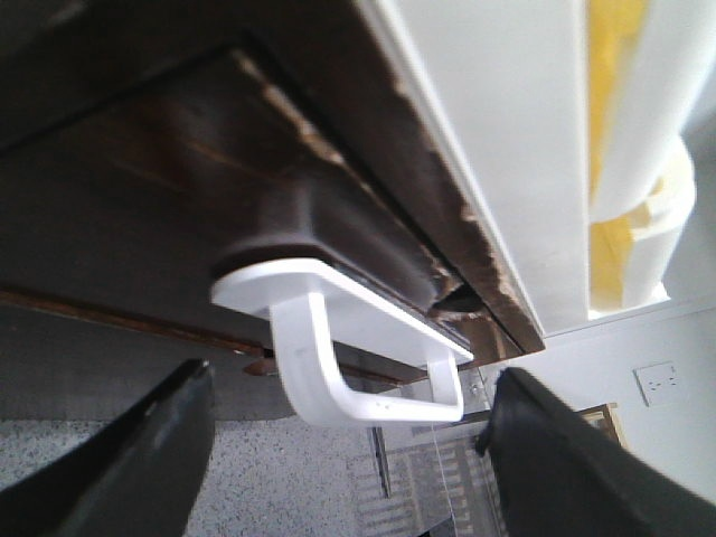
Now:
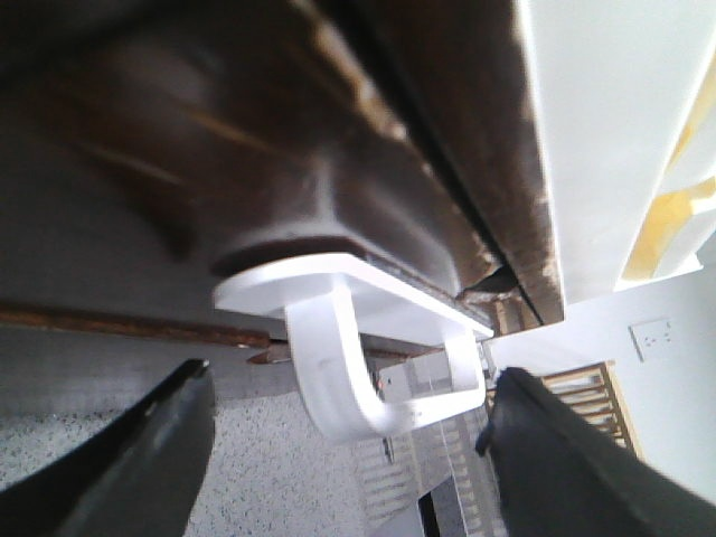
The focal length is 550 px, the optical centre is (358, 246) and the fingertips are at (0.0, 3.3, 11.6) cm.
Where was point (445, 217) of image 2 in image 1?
[395, 231]
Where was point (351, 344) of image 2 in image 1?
[323, 338]
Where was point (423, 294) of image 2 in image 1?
[392, 305]
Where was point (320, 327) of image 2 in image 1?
[298, 322]
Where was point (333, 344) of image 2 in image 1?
[308, 336]
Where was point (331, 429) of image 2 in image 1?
[308, 410]
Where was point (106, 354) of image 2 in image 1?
[118, 351]
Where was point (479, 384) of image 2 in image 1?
[459, 401]
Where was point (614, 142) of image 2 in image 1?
[528, 172]
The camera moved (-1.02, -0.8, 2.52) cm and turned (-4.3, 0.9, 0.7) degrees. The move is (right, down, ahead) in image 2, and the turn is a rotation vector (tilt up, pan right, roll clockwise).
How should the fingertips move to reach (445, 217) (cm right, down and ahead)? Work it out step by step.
Match in image 1: (395, 231)
Lens distortion: small
With the camera's turn undone = (395, 231) rotated by (4.3, -0.9, -0.7) degrees = (386, 189)
Shift in x = 386 - 445 = -59 px
Pixels from centre = 386 - 358 = 28 px
Depth = (focal length × move right - pixels from centre × move ahead) / shift = (550 × (-1.02) - 28 × 2.52) / (-59) = (-561 - 70.56) / (-59) = -631.56 / (-59) = 10.7 cm
Right of the camera = (x - centre x) × depth / focal length = (445 - 358) × 10.7 / 550 = 1.7 cm
Down from the camera = (y - centre y) × depth / focal length = (217 - 246) × 10.7 / 550 = -0.6 cm
From the fingertips = (right, down, depth) - fingertips = (1.7, -0.6, 10.7) - (0.0, 3.3, 11.6) = (1.7, -3.9, -0.9) cm
Is that point where the fingertips would close? no
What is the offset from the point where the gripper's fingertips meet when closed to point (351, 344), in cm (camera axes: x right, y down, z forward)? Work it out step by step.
Match in image 1: (323, 338)
Lens distortion: small
With the camera's turn undone = (323, 338) rotated by (4.3, -0.9, -0.7) degrees = (316, 297)
Shift in y = 297 - 344 = -47 px
Pixels from centre = 297 - 246 = 51 px
Depth = (focal length × move down - pixels from centre × move ahead) / shift = (550 × (-0.8) - 51 × 2.52) / (-47) = (-440 - 128.52) / (-47) = -568.52 / (-47) = 12.1 cm
Right of the camera = (x - centre x) × depth / focal length = (351 - 358) × 12.1 / 550 = -0.2 cm
Down from the camera = (y - centre y) × depth / focal length = (344 - 246) × 12.1 / 550 = 2.2 cm
From the fingertips = (right, down, depth) - fingertips = (-0.2, 2.2, 12.1) - (0.0, 3.3, 11.6) = (-0.2, -1.1, 0.5) cm
Is that point where the fingertips would close? maybe
